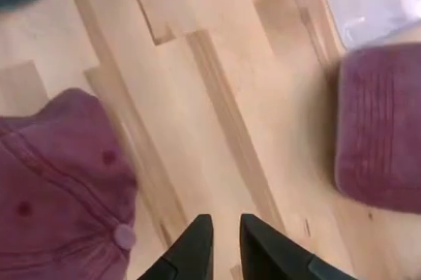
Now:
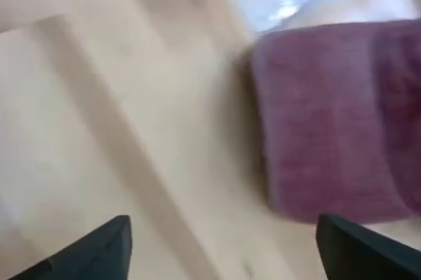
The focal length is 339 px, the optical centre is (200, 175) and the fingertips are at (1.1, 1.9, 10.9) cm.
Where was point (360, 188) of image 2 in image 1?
[410, 185]
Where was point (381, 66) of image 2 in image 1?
out of view
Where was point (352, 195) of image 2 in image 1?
[402, 189]
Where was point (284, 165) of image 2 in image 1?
[346, 158]
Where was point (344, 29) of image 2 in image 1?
out of view
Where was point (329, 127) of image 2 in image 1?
[389, 133]
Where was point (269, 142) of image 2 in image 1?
[338, 138]
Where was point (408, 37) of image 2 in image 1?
out of view
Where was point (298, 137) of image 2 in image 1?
[361, 138]
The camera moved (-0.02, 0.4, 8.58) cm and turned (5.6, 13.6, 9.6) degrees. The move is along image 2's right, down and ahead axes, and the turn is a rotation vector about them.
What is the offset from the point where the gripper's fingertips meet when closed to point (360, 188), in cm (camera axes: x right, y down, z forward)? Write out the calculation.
Same point in image 1: (410, 185)
Lens distortion: small
Without the rotation = (410, 185) rotated by (-5.6, -13.6, -9.6) degrees = (313, 190)
Shift in x = 313 - 360 = -47 px
Pixels from centre = 313 - 200 = 113 px
Depth = (focal length * move right - pixels from centre * move ahead) / shift = (339 * (-0.02) - 113 * 8.58) / (-47) = (-6.78 - 969.54) / (-47) = -976.32 / (-47) = 20.8 cm
Right of the camera = (x - centre x) * depth / focal length = (360 - 200) * 20.8 / 339 = 9.8 cm
Down from the camera = (y - centre y) * depth / focal length = (188 - 175) * 20.8 / 339 = 0.8 cm
From the fingertips = (right, down, depth) - fingertips = (9.8, 0.8, 20.8) - (1.1, 1.9, 10.9) = (8.7, -1.1, 9.9) cm
Between the fingers? no
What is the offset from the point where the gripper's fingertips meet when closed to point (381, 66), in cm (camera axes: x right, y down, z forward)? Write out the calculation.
Same point in image 1: out of view, so can't triangulate
Depth by eye ≈ 19.7 cm
Right of the camera = (x - centre x) * depth / focal length = (381 - 200) * 19.7 / 339 = 10.5 cm
Down from the camera = (y - centre y) * depth / focal length = (66 - 175) * 19.7 / 339 = -6.3 cm
From the fingertips = (right, down, depth) - fingertips = (10.5, -6.3, 19.7) - (1.1, 1.9, 10.9) = (9.4, -8.2, 8.8) cm
Between the fingers? no
